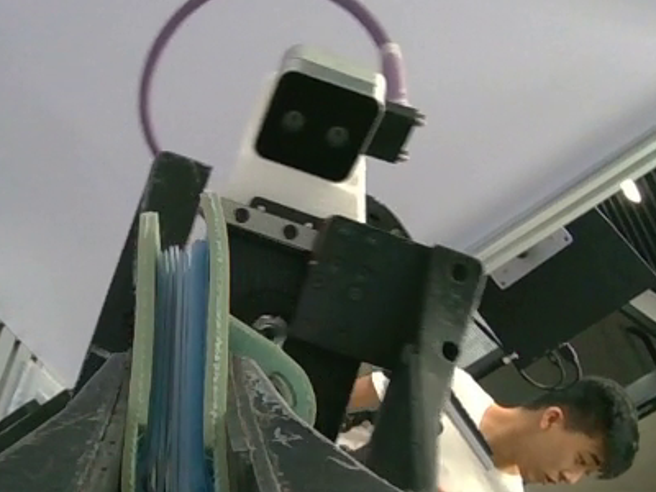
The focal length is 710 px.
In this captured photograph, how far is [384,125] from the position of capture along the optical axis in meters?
0.284

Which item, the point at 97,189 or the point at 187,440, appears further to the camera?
the point at 97,189

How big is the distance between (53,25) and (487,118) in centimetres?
49.0

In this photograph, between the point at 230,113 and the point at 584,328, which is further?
the point at 584,328

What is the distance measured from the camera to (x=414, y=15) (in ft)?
2.592

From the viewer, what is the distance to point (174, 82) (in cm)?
75.6

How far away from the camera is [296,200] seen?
0.958ft

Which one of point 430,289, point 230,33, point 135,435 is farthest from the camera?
point 230,33

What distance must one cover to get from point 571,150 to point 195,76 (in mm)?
445

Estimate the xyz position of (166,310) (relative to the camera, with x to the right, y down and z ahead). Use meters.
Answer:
(-0.028, 0.011, 0.121)

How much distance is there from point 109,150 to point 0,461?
0.728 meters

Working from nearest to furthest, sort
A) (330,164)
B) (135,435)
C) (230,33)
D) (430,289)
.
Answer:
1. (135,435)
2. (430,289)
3. (330,164)
4. (230,33)

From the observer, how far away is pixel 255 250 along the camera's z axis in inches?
11.01

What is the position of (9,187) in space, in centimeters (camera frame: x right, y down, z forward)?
(-35.9, -6.8, 75.1)

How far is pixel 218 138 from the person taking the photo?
789mm

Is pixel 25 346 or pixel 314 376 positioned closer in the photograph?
pixel 314 376

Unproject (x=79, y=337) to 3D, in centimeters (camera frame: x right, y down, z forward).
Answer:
(-30.9, 11.3, 83.8)

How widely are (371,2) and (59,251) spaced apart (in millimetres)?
442

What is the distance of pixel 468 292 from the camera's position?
271 millimetres

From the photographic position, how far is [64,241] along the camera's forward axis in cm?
78.8

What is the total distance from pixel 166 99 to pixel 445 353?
58.4cm

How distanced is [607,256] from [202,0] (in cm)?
62.3

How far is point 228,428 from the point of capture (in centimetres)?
10.0
